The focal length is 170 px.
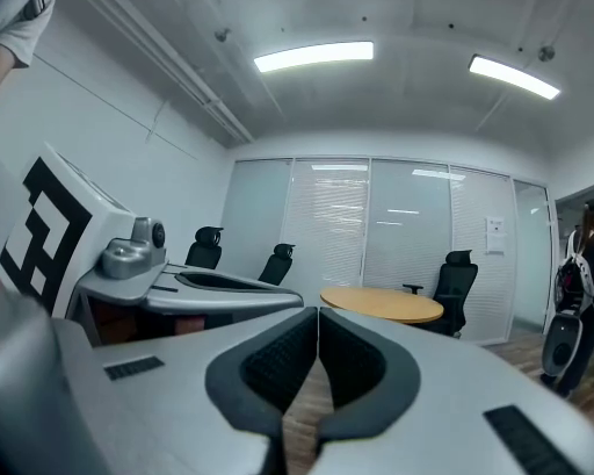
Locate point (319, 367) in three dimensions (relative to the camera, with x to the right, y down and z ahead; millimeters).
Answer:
(173, 1189, 1402)

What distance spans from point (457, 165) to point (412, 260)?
143.5 cm

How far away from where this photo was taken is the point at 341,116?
224.2cm

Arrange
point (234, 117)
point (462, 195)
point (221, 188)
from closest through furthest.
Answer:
point (462, 195) → point (234, 117) → point (221, 188)

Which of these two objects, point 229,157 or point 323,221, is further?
point 229,157

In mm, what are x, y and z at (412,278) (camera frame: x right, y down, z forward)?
(1306, 490, 1731)

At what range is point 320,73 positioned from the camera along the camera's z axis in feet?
6.30

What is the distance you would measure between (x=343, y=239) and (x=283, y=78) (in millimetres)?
2566

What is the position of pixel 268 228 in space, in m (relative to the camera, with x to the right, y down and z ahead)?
(-0.394, -0.126, 2.422)

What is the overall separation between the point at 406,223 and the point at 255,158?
2414mm

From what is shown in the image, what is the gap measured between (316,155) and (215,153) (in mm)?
1681

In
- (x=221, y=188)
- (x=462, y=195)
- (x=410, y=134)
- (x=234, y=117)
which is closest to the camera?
(x=462, y=195)

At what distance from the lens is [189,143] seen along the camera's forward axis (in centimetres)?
218.1

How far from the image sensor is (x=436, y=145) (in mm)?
1728

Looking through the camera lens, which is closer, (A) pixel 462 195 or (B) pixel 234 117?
(A) pixel 462 195

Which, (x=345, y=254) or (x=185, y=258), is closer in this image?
(x=345, y=254)

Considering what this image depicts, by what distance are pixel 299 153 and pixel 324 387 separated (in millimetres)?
2719

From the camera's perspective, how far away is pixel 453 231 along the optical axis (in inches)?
62.90

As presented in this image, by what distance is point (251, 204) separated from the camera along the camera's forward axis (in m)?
2.57

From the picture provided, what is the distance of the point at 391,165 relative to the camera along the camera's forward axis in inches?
76.37

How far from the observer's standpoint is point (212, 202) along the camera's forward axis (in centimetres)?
267.9

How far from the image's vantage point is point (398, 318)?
0.82 m

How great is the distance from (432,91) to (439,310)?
2.94 m
